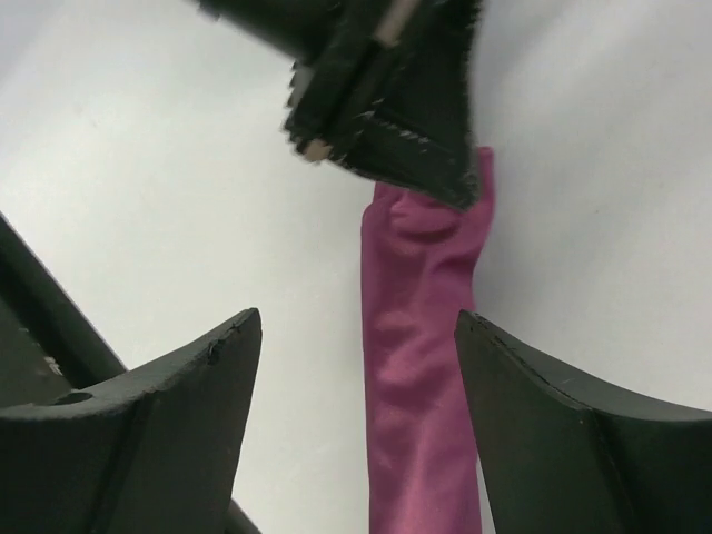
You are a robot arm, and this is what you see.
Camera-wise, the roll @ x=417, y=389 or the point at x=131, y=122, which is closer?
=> roll @ x=417, y=389
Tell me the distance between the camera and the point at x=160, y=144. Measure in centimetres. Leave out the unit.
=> 28.8
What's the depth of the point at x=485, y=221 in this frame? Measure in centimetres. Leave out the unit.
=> 23.8
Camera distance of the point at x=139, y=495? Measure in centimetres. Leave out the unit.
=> 7.1
